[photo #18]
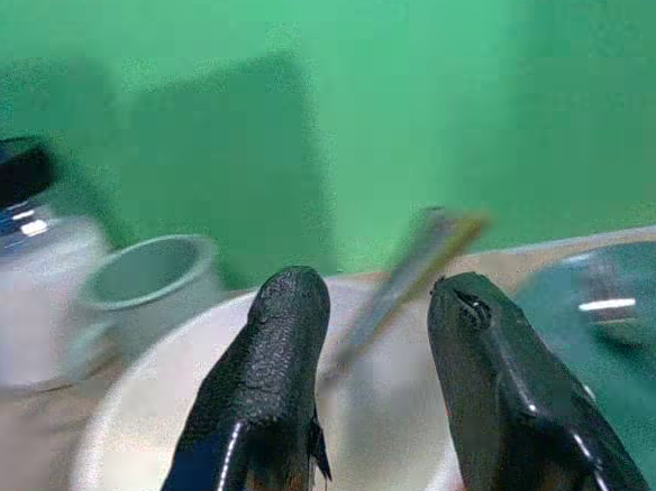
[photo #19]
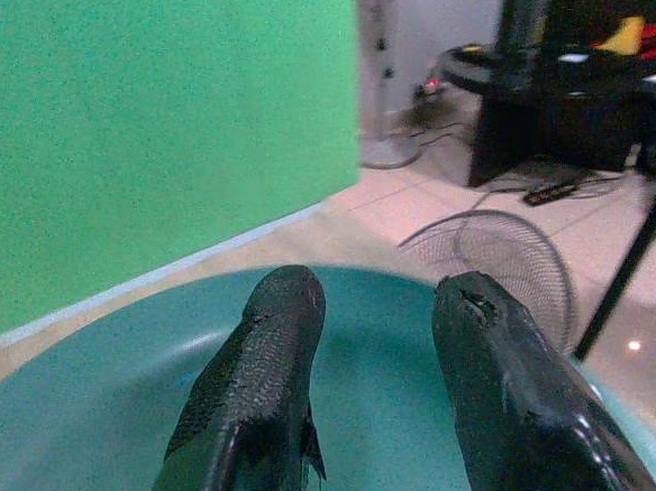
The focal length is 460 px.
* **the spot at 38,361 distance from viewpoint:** 159 mm.
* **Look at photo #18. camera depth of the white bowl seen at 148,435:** 211 mm.
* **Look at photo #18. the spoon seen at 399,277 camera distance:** 232 mm.
